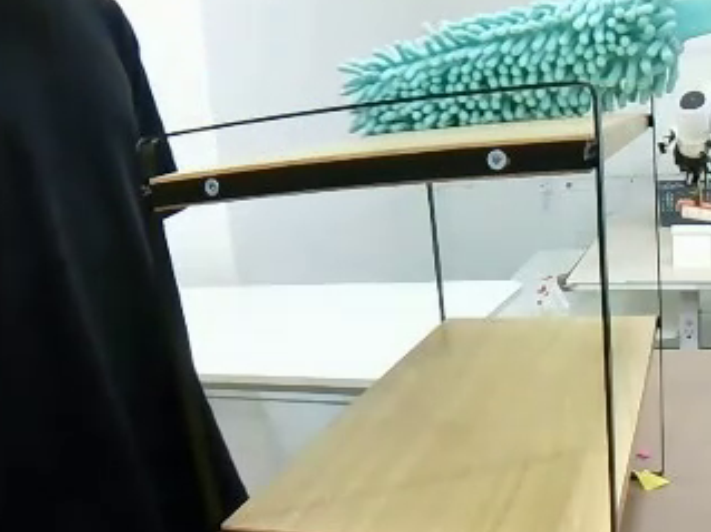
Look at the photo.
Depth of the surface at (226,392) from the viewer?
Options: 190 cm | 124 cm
124 cm
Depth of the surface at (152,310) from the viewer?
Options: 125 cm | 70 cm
70 cm
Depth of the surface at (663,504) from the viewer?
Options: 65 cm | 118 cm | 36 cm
65 cm
